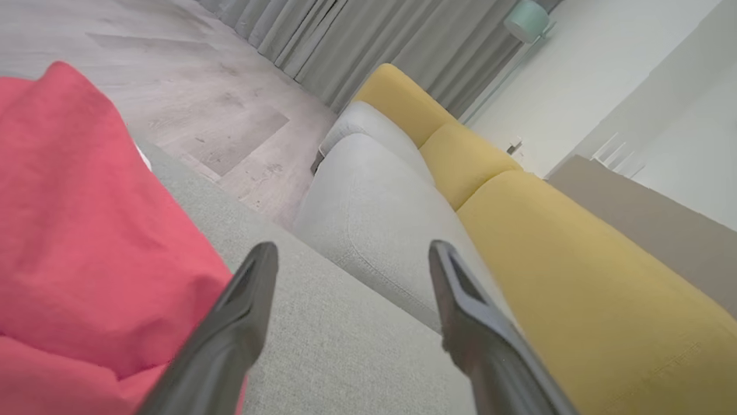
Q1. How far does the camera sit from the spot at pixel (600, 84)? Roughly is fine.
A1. 2.1 m

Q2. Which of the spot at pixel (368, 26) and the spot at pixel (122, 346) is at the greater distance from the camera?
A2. the spot at pixel (368, 26)

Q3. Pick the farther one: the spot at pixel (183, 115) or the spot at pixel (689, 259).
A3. the spot at pixel (183, 115)

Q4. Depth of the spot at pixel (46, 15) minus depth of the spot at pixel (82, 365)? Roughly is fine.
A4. 1.1 m

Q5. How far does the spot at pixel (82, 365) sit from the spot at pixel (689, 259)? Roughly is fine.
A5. 1.4 m

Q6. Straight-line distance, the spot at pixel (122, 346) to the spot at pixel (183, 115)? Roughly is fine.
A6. 1.4 m

